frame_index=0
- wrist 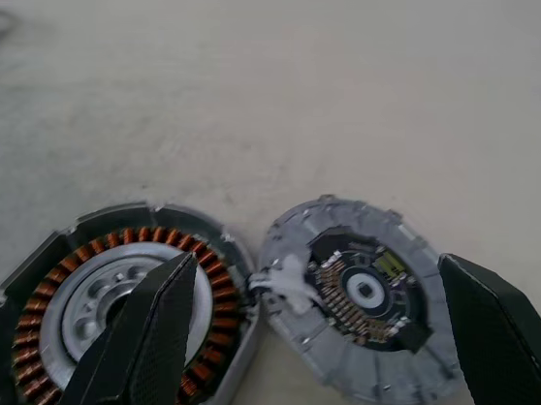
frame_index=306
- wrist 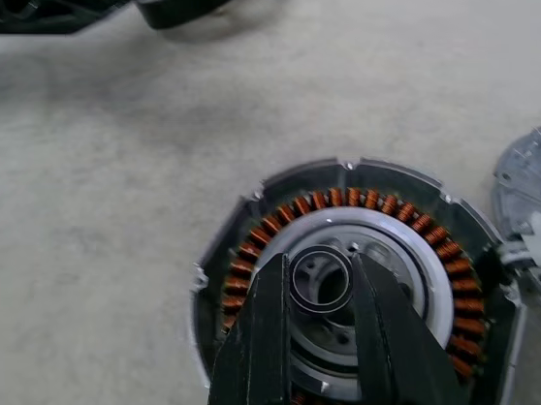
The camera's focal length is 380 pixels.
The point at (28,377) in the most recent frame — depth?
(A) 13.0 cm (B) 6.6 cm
(A) 13.0 cm
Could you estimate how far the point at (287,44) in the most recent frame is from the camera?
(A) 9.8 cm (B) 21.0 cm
(B) 21.0 cm
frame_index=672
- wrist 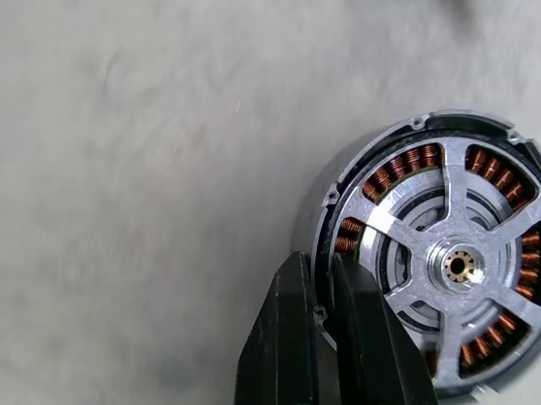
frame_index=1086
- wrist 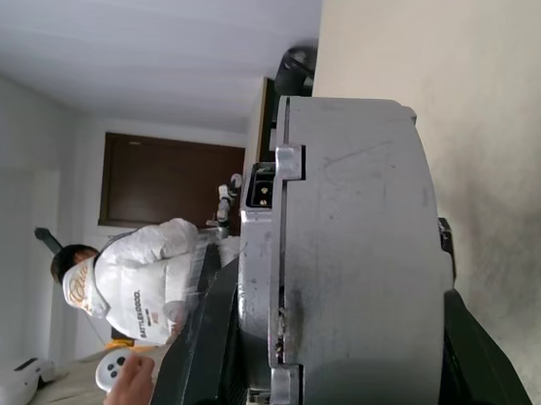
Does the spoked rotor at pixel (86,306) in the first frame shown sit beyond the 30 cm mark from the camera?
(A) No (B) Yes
(A) No
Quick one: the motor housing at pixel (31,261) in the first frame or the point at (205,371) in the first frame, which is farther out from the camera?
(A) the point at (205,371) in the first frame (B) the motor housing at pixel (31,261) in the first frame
(B) the motor housing at pixel (31,261) in the first frame
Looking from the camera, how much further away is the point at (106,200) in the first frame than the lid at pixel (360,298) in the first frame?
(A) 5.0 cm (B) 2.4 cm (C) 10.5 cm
(A) 5.0 cm
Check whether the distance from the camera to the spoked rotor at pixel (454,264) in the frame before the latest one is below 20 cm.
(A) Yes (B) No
(A) Yes
